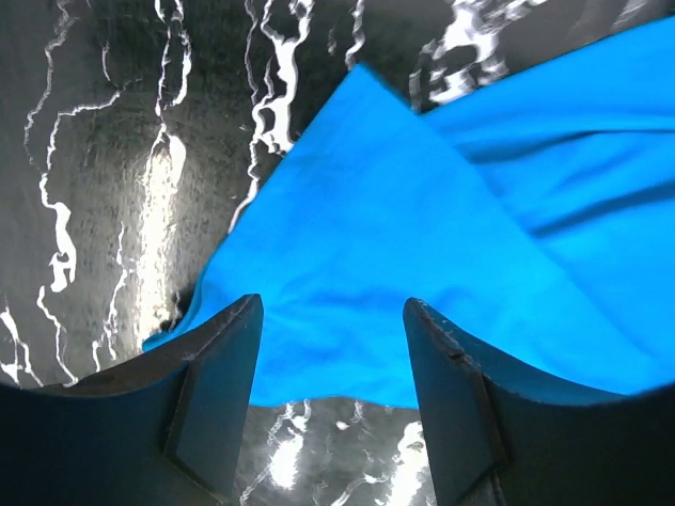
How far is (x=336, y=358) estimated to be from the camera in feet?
0.828

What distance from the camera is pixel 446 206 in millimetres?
239

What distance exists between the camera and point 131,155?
0.225m

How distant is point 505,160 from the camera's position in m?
0.247

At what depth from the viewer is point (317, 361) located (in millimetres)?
251

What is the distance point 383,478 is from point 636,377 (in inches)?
8.16

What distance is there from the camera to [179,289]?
0.250m

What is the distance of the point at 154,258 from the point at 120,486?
0.653 ft

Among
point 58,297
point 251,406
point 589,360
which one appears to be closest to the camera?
point 58,297

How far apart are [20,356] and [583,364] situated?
374mm

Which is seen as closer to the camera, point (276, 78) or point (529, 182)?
point (276, 78)

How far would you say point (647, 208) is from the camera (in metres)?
0.267

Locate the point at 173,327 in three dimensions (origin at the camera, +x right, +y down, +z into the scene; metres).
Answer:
(-0.101, 0.046, 0.256)

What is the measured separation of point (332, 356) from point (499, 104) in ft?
0.584

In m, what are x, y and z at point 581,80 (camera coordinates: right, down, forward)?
(0.145, -0.102, 0.245)

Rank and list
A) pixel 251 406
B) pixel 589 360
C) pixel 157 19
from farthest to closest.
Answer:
pixel 589 360, pixel 251 406, pixel 157 19

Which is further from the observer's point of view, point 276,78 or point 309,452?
point 309,452

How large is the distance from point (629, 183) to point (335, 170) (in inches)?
7.40

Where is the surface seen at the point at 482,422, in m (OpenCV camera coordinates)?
(0.027, 0.031, 0.076)

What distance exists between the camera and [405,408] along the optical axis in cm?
30.0

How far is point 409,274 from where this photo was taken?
25.1 centimetres

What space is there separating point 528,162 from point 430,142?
0.217ft

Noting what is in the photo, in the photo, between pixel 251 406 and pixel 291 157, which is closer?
pixel 291 157
